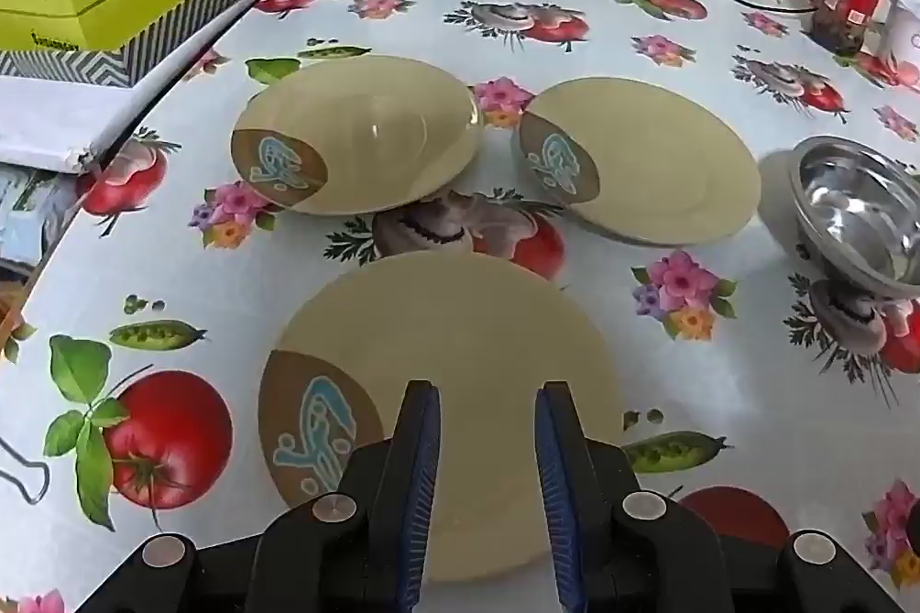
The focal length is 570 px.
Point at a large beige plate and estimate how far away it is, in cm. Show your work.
Pixel: (366, 131)
Endpoints: (231, 154), (479, 116)
Apparent size = sqrt((479 - 231)^2 + (154 - 116)^2) = 251 px
True size ≈ 14.7 cm
Depth = focal length * true size / apparent size = 570 * 14.7 / 251 = 33.4 cm
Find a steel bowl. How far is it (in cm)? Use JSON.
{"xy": [870, 223], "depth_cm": 31.2}
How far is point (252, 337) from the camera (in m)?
0.25
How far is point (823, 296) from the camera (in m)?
0.28
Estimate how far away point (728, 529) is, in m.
0.20
